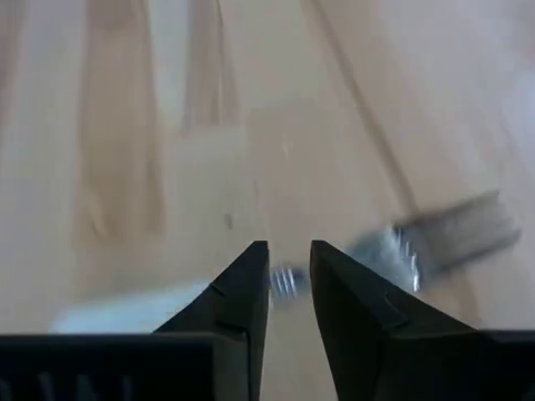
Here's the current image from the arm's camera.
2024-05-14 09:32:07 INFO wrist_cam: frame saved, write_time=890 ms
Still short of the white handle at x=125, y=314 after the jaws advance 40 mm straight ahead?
no
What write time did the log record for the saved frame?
890 ms
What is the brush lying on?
A wooden surface
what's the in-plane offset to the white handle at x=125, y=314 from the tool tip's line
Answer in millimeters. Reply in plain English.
Approximately 64 mm left and 36 mm down.
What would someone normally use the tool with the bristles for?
Spreading paint or another liquid
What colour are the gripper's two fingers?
The gripper's fingers are black.
